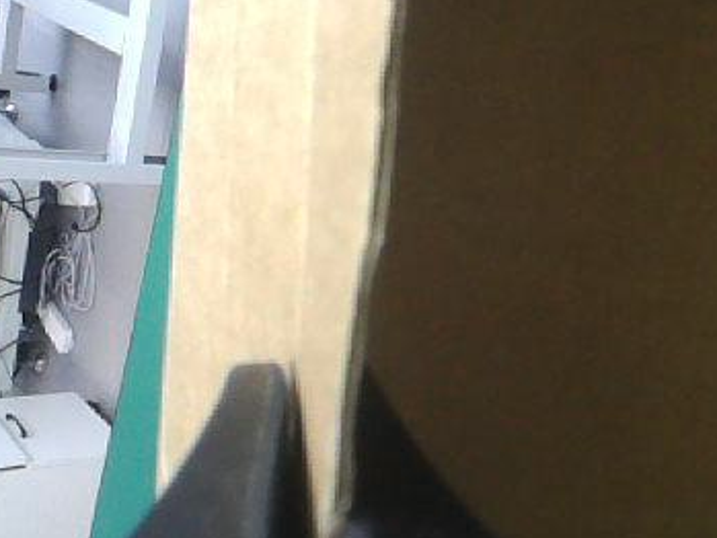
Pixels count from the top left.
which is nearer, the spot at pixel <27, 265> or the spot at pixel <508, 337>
The spot at pixel <508, 337>.
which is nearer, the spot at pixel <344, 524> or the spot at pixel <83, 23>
The spot at pixel <344, 524>.
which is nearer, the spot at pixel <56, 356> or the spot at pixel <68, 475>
The spot at pixel <68, 475>.
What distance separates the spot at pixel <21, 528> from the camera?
202 centimetres.
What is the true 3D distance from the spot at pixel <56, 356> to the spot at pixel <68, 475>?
52 centimetres.
